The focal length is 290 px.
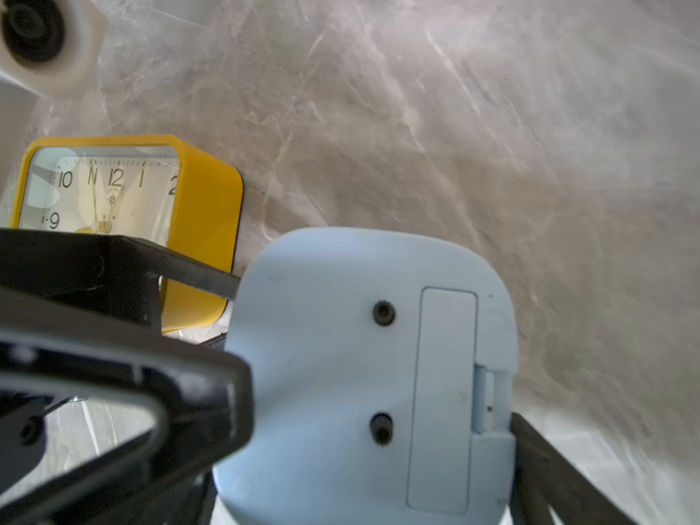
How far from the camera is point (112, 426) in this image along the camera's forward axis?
0.693 feet

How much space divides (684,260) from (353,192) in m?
0.15

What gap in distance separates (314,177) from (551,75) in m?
0.13

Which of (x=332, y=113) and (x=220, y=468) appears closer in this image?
(x=220, y=468)

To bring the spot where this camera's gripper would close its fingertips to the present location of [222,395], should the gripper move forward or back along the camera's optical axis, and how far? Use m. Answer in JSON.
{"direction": "back", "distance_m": 0.042}

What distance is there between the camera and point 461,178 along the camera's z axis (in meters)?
0.14

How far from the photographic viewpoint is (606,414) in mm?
118

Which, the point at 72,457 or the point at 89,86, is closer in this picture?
the point at 72,457

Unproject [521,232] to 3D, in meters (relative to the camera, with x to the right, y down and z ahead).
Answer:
(0.079, -0.013, 0.134)

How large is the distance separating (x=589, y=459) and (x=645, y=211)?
3.87 inches

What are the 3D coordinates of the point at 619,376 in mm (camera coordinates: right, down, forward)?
(110, 43, 117)

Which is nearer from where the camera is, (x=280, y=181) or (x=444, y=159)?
(x=444, y=159)

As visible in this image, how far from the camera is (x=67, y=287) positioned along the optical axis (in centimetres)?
10.6

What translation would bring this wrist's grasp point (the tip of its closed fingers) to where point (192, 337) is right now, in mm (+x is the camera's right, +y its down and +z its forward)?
(-105, -5, 97)

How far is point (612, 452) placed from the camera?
0.12 m

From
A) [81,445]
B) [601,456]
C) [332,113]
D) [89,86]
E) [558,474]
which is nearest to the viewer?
[558,474]

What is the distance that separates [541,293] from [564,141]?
2.58 inches

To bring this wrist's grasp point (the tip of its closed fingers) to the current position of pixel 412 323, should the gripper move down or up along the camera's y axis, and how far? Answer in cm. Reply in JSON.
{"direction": "up", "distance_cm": 3.3}

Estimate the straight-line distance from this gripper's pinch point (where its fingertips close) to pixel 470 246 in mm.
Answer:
92

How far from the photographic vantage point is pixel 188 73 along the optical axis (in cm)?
21.7

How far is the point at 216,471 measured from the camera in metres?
0.08

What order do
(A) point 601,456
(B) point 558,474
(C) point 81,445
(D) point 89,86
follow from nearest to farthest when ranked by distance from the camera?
1. (B) point 558,474
2. (A) point 601,456
3. (C) point 81,445
4. (D) point 89,86

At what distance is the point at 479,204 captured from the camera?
14.1cm

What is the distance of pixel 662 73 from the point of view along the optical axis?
12.1 centimetres

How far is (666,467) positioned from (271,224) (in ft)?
0.68

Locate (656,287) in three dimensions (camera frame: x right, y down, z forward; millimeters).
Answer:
(124, 9, 115)

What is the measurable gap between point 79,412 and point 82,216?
13.6 centimetres
